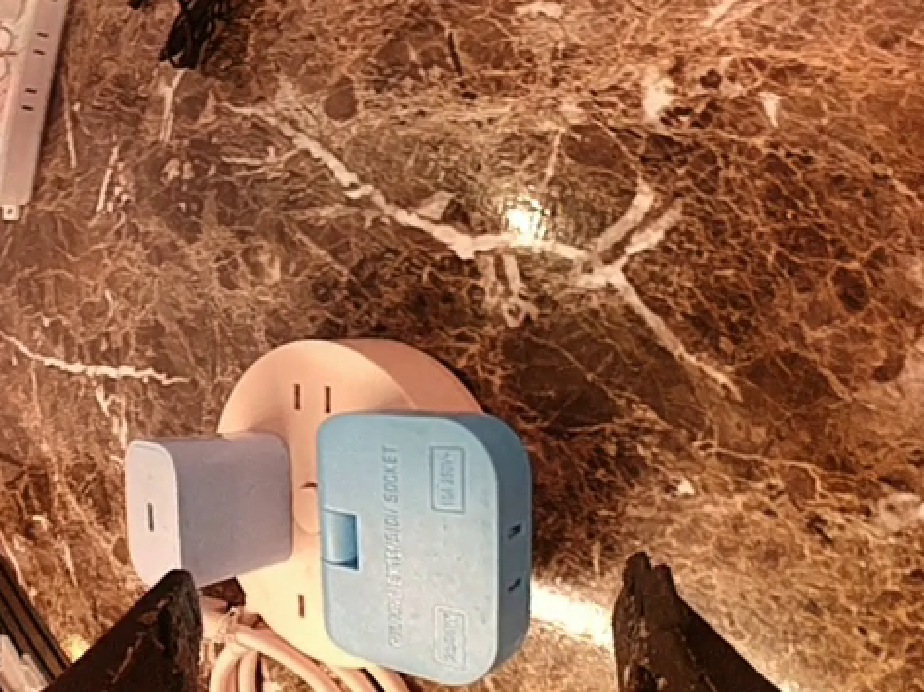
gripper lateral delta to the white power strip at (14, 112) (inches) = left by 10.7
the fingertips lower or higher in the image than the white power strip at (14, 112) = lower
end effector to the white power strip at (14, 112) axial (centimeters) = 34.5
